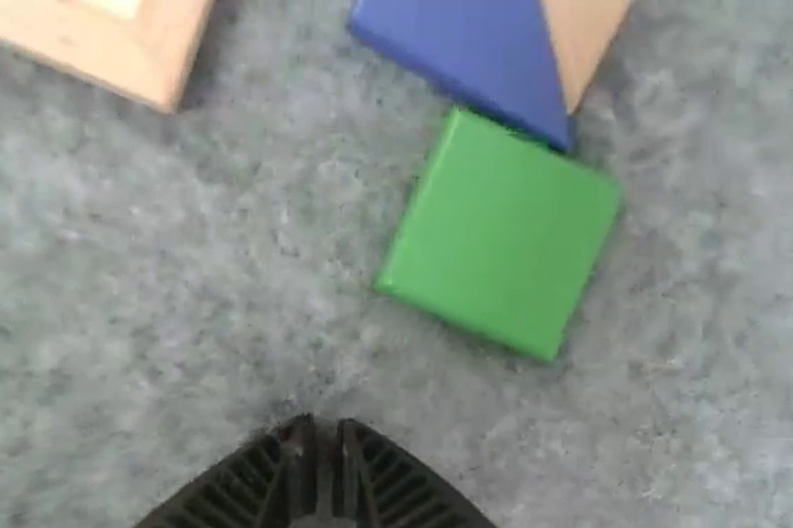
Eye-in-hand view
What does the green square at column 506, row 223 measure across?
(A) 6.6 centimeters
(B) 3.7 centimeters
B
Tell me the distance between the camera and the green square at column 506, row 223.
(A) 11.4 centimeters
(B) 5.5 centimeters
(C) 50.0 centimeters
(D) 23.9 centimeters
A
Please report the distance between the lens and the blue triangle at column 484, row 52.
(A) 17.8 centimeters
(B) 6.9 centimeters
(C) 28.6 centimeters
(D) 11.1 centimeters
D
How far is it from the tan triangle at column 584, row 27 over to the blue triangle at column 484, row 52?
(A) 0.9 centimeters
(B) 1.9 centimeters
B
